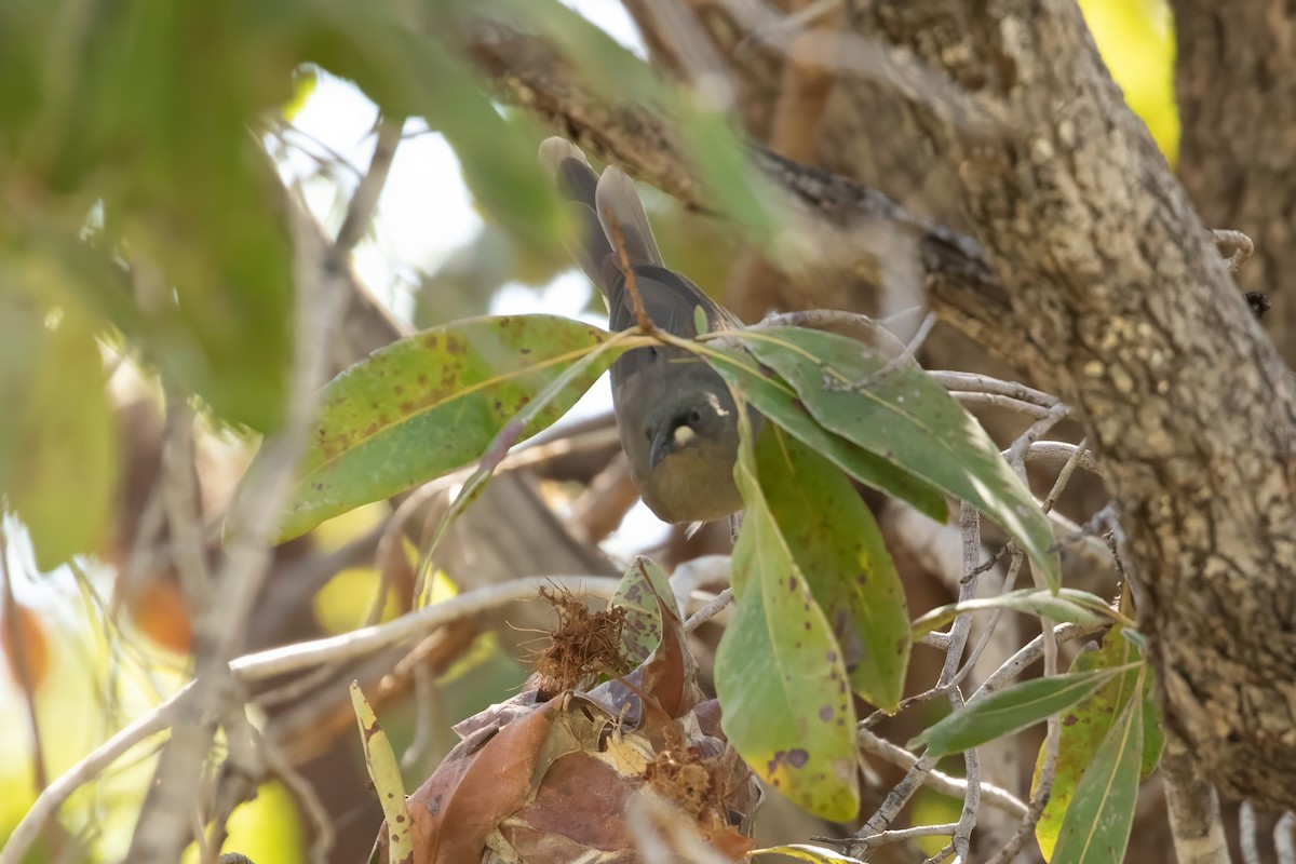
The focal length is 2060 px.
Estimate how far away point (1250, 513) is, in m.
0.402
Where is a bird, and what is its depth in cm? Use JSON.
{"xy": [653, 376], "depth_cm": 62.0}
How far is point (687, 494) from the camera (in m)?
0.597
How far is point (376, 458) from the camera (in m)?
0.428
